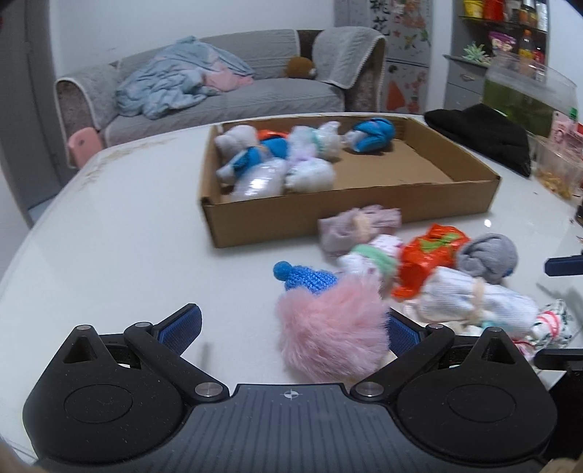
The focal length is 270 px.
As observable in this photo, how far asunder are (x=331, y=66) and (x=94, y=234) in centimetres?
135.6

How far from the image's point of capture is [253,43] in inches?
53.66

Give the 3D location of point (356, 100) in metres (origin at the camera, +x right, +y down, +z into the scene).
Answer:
(0.337, -0.754, 1.232)

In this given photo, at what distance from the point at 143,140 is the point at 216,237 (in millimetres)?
451

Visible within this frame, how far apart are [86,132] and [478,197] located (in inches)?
52.41

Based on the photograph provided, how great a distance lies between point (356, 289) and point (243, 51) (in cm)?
179.5

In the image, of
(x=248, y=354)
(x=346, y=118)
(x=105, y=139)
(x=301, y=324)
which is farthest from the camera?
(x=105, y=139)

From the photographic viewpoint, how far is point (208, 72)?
3.933 feet

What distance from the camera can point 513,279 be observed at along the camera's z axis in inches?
7.61

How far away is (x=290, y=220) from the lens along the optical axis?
230 mm

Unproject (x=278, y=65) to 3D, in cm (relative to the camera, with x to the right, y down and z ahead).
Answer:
(-7.4, -115.9, 146.0)

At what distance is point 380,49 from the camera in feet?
3.376

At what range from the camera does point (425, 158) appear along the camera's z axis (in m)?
0.375

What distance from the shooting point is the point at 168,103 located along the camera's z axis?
101.2 cm

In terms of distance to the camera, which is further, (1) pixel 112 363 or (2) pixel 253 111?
(2) pixel 253 111

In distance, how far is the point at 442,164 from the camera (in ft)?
1.114

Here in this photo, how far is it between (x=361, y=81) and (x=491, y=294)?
136.5cm

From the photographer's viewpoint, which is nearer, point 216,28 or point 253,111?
point 253,111

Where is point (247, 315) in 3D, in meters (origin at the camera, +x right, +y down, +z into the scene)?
(-0.030, 0.048, 0.185)

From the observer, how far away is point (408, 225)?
251 mm

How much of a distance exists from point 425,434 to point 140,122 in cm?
136.2

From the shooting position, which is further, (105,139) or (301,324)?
(105,139)

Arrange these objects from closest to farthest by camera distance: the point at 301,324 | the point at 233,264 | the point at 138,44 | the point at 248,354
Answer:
the point at 301,324 < the point at 248,354 < the point at 233,264 < the point at 138,44
